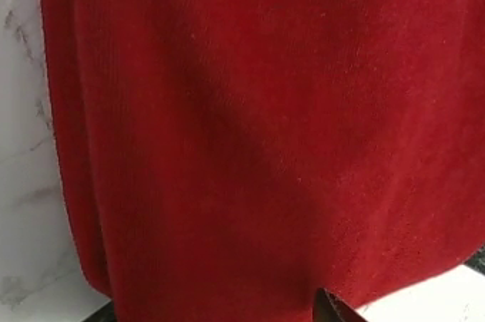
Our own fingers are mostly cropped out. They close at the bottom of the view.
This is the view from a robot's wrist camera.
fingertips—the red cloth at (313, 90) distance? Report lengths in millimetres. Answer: 61 millimetres
